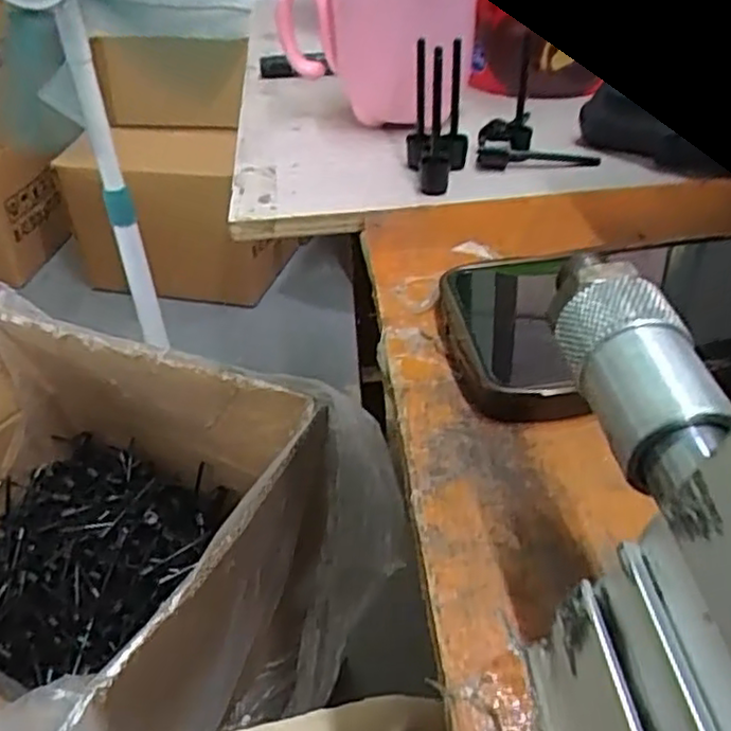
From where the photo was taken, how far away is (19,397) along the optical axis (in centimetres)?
89.3

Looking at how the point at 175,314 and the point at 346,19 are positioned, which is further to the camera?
the point at 175,314

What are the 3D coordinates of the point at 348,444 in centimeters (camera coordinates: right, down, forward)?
(-1.5, 7.0, 64.8)

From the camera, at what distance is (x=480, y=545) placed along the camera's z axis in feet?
0.638

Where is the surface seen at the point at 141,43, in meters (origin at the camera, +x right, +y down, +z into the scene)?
(-0.398, -0.572, 1.307)

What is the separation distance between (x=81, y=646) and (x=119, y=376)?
29.0cm

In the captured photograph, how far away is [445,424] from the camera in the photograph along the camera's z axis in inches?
9.07

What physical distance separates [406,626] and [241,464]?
257 mm

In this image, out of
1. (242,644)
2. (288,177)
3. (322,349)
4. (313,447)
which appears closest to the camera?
(288,177)

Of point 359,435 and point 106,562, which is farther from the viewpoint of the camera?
point 106,562

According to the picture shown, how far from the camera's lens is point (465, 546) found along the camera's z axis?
7.65 inches

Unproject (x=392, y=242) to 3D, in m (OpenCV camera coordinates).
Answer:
(0.012, -0.054, 0.324)

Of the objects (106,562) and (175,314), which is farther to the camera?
(175,314)

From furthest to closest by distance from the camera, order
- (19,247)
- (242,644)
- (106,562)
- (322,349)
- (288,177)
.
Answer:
(19,247), (322,349), (106,562), (242,644), (288,177)

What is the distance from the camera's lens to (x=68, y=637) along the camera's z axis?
2.581ft

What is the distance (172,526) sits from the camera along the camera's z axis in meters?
0.821

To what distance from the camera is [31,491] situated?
90.3 centimetres

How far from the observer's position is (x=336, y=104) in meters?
0.443

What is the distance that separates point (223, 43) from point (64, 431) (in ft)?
2.468

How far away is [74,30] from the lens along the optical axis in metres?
0.917

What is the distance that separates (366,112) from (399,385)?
0.244m

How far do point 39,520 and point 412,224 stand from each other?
70.6 centimetres

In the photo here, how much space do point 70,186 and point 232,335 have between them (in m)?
0.465
